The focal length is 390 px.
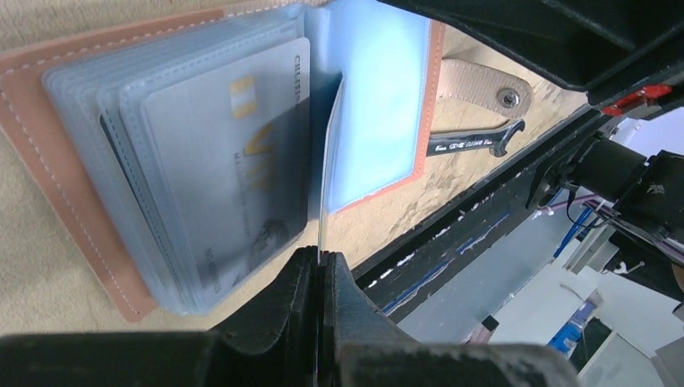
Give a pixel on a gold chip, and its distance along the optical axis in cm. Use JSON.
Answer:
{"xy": [243, 86], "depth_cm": 10.5}

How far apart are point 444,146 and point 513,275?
0.59m

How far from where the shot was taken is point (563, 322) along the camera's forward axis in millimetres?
2974

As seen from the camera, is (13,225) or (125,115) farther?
(13,225)

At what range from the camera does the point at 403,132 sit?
17.9cm

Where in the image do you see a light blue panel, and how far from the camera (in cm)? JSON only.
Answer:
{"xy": [378, 101], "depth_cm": 15.8}

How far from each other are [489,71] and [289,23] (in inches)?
4.43

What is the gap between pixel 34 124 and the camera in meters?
0.09

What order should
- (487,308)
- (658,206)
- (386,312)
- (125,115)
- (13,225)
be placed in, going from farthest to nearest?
(487,308)
(658,206)
(386,312)
(13,225)
(125,115)

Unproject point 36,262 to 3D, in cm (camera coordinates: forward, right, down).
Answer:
(11.6, -9.3, 2.1)

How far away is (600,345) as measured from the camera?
114.89 inches

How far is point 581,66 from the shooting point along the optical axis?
0.428ft

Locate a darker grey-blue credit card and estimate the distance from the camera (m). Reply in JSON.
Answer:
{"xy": [324, 190], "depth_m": 0.149}

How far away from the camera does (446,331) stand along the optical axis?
0.62 m

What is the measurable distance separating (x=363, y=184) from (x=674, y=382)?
3.206 feet

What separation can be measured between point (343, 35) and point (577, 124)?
0.39 metres

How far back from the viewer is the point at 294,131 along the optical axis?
133mm

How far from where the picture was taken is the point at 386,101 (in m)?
0.16

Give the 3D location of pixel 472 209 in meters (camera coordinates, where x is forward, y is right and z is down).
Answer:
(0.355, 0.120, 0.014)

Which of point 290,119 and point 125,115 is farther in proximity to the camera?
point 290,119
